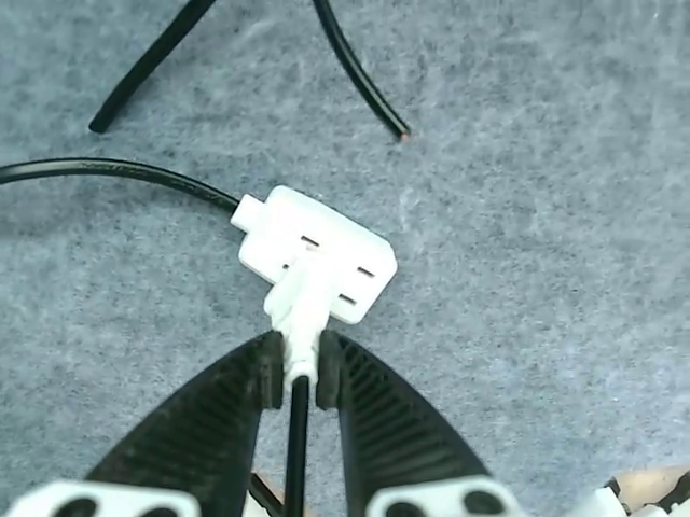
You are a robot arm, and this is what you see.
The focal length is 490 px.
- Point (166, 197) is how far from the camera?
- About 7.7 inches
- What's the z-distance of point (188, 251) from the camera?
- About 8.1 inches
- What depth does the camera see point (86, 126) at?
- About 7.3 inches
- Along the viewing direction, how far away is point (638, 151)?
- About 6.8 inches
- I'm checking: point (163, 127) further than 10 inches from the camera? (yes/no)
- No
